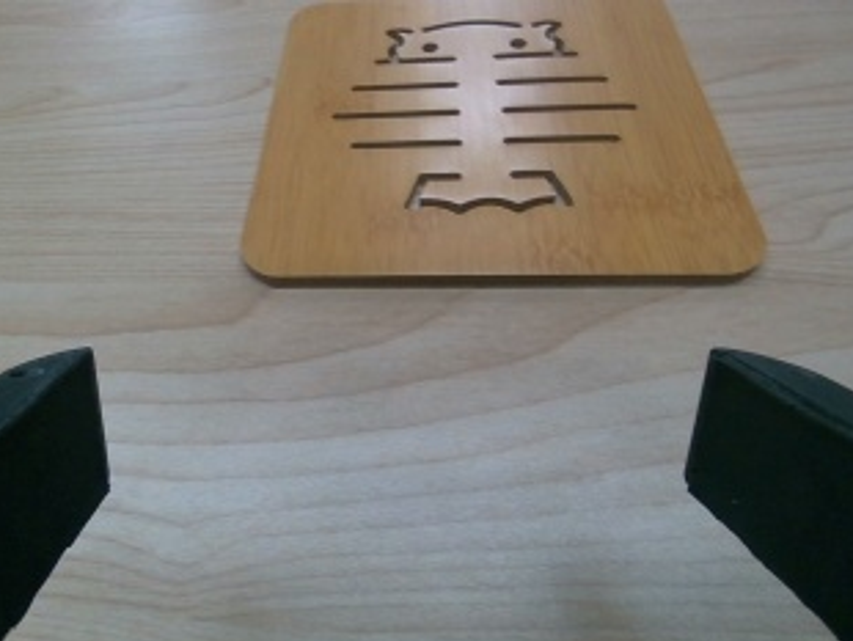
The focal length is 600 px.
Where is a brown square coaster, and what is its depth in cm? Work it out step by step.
Position in the image: (493, 141)
Edge pixels: (268, 138), (722, 138)
Apparent size = 722 - 268 = 454 px
Physical size ≈ 13.8 cm
Distance from the camera = focal length · physical size / apparent size = 600 · 13.8 / 454 = 18.2 cm
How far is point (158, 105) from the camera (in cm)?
21.6
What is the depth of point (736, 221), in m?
0.158
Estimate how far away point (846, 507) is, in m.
0.065
